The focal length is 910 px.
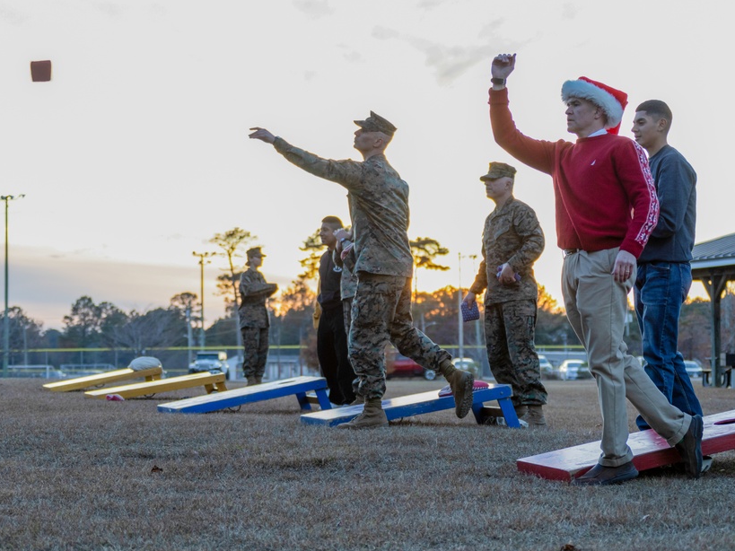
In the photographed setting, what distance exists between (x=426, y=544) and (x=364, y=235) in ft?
12.4

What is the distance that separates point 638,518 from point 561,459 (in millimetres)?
1075

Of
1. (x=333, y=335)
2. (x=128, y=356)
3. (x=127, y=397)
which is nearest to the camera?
(x=333, y=335)

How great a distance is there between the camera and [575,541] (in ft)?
9.62

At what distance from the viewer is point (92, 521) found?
3278mm

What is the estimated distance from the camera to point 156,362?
59.3 ft

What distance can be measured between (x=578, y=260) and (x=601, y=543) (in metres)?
1.53

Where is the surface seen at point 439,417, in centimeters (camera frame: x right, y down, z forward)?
(66, 131, 845)

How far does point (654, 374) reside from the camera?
15.6 feet

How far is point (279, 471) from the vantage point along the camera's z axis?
178 inches

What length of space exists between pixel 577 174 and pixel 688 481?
1.47 m

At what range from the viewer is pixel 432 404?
6.85 metres

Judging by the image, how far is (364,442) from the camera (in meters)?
5.46

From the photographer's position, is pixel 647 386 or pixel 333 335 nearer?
pixel 647 386

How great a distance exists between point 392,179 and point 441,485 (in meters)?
3.03

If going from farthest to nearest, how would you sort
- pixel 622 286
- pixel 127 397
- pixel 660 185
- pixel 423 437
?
pixel 127 397, pixel 423 437, pixel 660 185, pixel 622 286

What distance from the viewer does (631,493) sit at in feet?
12.5

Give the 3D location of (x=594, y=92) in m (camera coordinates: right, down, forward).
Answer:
(1.04, -0.84, 4.18)

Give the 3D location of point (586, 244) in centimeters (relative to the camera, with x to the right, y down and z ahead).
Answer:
(98, -14, 408)

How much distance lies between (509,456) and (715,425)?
1.09 m

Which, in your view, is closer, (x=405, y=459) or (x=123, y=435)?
(x=405, y=459)

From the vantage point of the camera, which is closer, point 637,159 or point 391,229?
point 637,159

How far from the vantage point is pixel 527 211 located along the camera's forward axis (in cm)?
696
